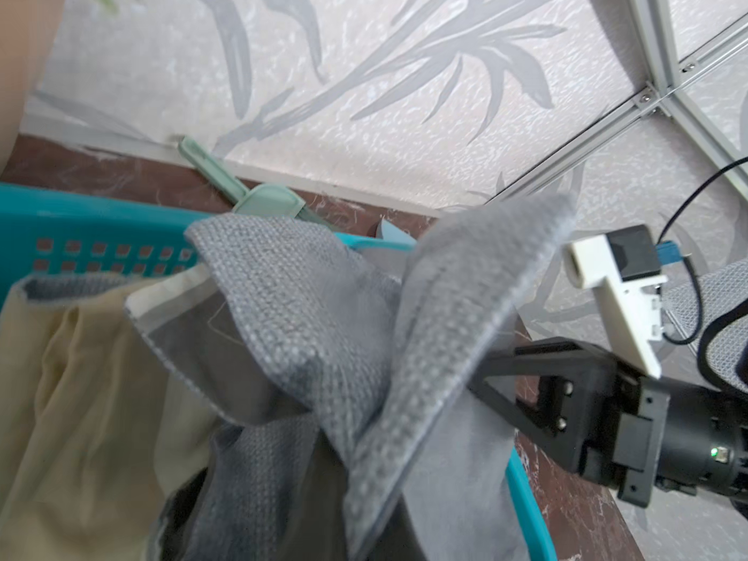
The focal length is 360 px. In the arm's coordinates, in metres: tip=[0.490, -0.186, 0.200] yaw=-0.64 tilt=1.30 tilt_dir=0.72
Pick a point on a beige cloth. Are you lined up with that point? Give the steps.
Beige cloth: at (62, 407)
Going straight down, the gripper lands at: (351, 440)
Gap right in the picture: about -0.064 m
Gap up in the picture: about 0.014 m
Picture right, in the arm's axes = (cos(yaw), sin(yaw)) = (cos(-0.64), sin(-0.64)) = (0.802, -0.597)
Picture up, in the arm's axes = (-sin(yaw), cos(yaw)) = (0.597, 0.802)
Move = gap right * picture right + gap up * picture up = -0.064 * (0.802, -0.597) + 0.014 * (0.597, 0.802) = (-0.043, 0.049) m
Target = tip + move = (0.490, -0.186) + (-0.043, 0.049) = (0.447, -0.137) m
Length of the move = sqrt((-0.043)^2 + 0.049^2) = 0.065 m
Lined up (within 0.02 m)? 0.065 >= 0.02, so no
